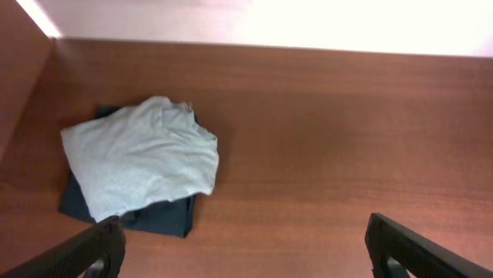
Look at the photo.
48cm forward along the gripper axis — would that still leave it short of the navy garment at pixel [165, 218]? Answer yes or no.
No

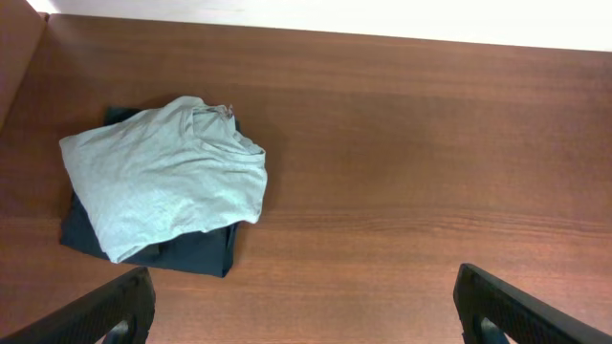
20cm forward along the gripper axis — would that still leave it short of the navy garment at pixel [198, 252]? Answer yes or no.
Yes

